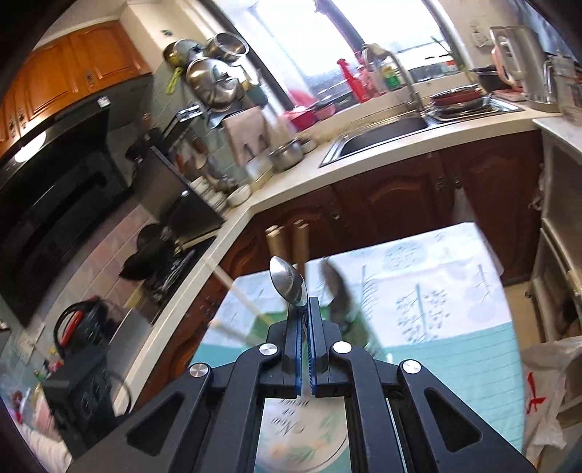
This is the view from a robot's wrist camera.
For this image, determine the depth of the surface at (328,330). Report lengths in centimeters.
The depth is 9.5cm.
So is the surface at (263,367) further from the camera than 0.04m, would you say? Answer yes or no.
yes
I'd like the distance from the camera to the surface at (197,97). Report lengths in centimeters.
107.9cm or so.
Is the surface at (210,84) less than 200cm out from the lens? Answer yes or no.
yes
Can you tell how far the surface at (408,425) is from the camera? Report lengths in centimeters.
Roughly 4.9cm.
